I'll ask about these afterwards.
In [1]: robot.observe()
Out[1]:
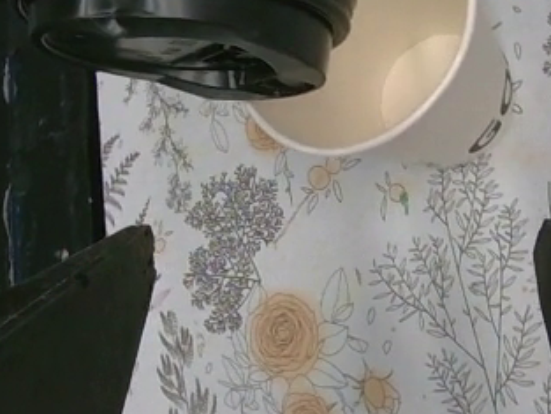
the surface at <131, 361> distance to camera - 14.1 centimetres.
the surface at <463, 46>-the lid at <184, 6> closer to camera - The lid at <184, 6>.
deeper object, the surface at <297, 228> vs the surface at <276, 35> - The surface at <297, 228>.
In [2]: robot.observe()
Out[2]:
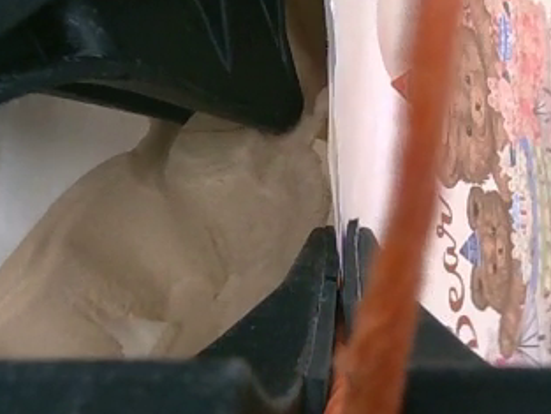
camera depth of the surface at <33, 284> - 21.0 centimetres.
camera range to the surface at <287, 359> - 8.1 centimetres.
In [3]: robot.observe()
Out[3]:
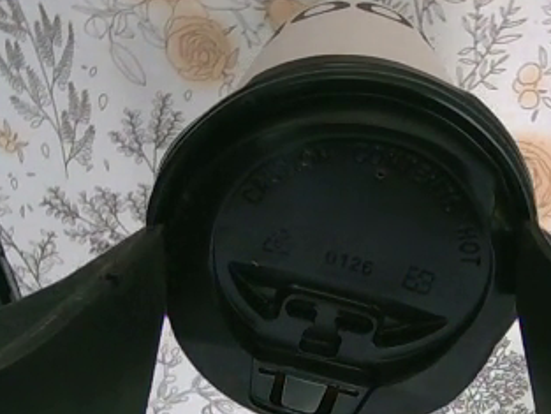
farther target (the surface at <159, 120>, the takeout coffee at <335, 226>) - The surface at <159, 120>.
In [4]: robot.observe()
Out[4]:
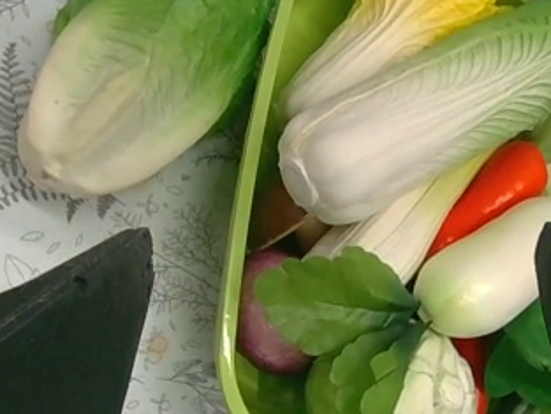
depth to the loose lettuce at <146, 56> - 36.9 centimetres.
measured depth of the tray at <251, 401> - 39.9 centimetres.
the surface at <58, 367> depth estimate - 10.7 centimetres.
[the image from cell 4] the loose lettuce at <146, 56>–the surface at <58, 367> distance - 28.3 centimetres.
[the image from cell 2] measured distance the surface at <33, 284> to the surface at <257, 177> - 7.2 centimetres.
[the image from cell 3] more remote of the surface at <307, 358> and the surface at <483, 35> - The surface at <483, 35>.
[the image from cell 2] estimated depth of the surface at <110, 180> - 22.3 centimetres.
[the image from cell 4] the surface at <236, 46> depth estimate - 40.7 centimetres.
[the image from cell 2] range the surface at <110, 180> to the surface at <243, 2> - 7.9 centimetres.
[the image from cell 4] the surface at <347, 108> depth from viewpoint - 37.1 centimetres.
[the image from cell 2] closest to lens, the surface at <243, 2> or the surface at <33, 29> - The surface at <33, 29>.
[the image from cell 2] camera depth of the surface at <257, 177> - 19.8 centimetres.
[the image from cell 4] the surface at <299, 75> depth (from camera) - 44.9 centimetres.
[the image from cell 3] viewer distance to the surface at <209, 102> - 29.1 centimetres.
